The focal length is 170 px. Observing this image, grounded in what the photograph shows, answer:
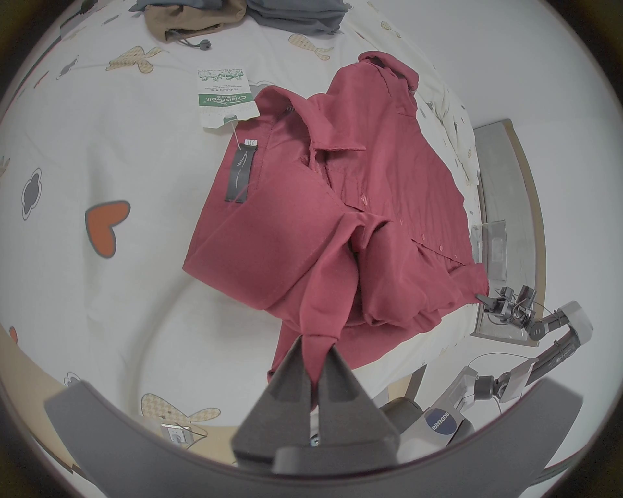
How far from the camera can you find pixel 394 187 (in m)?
0.210

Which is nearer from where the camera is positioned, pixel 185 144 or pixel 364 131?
pixel 185 144

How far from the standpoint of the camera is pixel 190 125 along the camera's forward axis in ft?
0.324

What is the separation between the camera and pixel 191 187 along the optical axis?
0.340 ft

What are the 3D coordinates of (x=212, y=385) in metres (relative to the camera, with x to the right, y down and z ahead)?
(-0.081, 0.112, 0.101)

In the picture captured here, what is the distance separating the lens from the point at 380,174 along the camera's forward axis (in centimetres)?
19.0

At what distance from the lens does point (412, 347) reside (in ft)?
0.858

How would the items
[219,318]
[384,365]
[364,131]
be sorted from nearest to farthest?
[219,318]
[364,131]
[384,365]

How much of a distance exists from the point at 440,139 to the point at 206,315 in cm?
71.5

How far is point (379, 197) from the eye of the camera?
0.605 ft

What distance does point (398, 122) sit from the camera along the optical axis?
0.238 meters

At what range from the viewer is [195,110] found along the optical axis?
0.098 meters

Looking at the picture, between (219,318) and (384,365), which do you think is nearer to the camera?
(219,318)

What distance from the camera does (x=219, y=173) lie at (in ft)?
0.368

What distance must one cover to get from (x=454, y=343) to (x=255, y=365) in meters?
0.689

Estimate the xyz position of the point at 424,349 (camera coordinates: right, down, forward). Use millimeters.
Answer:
(250, 220, 294)

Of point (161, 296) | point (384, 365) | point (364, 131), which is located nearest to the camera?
point (161, 296)

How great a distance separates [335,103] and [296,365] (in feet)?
0.802

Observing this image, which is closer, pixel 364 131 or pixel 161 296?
pixel 161 296

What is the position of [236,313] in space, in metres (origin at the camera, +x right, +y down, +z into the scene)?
(-0.057, 0.049, 0.117)

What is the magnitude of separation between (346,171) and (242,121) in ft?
0.354

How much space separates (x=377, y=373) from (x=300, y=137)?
0.311m

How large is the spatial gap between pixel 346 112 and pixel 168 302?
0.820 feet
